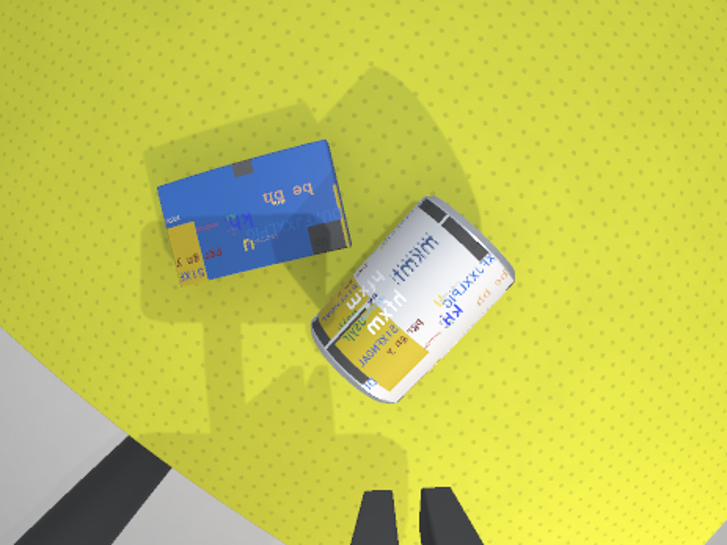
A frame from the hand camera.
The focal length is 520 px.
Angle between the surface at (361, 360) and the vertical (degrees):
85 deg
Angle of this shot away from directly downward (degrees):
7 deg
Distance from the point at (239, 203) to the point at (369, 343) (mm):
126mm
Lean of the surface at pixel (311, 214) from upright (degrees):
90 deg
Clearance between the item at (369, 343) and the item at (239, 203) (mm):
15mm
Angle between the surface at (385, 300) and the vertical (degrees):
64 deg
